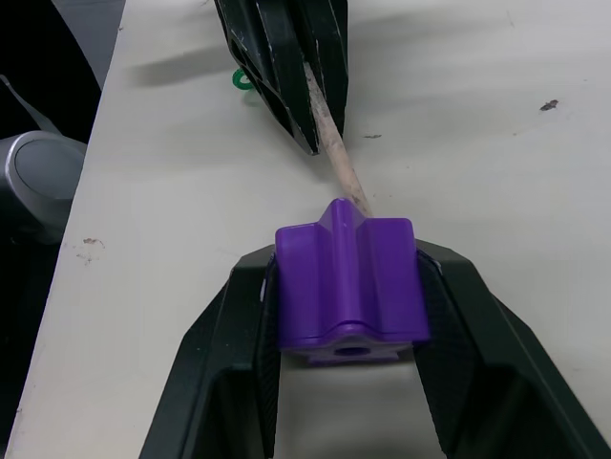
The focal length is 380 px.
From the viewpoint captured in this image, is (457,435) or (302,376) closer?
(457,435)

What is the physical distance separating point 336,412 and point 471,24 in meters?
0.147

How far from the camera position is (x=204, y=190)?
0.118m

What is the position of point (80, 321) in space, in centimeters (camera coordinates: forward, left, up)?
(10.0, 6.1, -2.6)

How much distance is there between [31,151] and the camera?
284 mm

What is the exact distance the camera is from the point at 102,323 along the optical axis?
0.100 metres

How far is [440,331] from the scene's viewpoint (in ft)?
0.225

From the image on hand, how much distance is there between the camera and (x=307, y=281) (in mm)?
79

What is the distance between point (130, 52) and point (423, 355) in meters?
0.162

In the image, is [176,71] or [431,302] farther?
[176,71]

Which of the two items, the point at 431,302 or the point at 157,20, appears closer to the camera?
the point at 431,302

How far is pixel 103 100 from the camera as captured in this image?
0.473ft

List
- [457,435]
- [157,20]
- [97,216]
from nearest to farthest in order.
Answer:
[457,435] → [97,216] → [157,20]

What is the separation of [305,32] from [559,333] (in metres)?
0.101

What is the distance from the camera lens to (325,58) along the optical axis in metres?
0.103

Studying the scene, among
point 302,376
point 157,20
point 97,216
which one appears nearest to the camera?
point 302,376

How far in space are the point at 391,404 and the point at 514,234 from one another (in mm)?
56

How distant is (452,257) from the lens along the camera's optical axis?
0.251 feet

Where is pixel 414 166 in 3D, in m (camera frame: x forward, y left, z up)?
(0.114, -0.033, 0.018)

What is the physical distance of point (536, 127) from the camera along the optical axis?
11.8 cm

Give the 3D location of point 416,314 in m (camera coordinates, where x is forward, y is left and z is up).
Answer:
(0.074, -0.022, -0.018)

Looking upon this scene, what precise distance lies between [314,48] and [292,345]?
78 millimetres
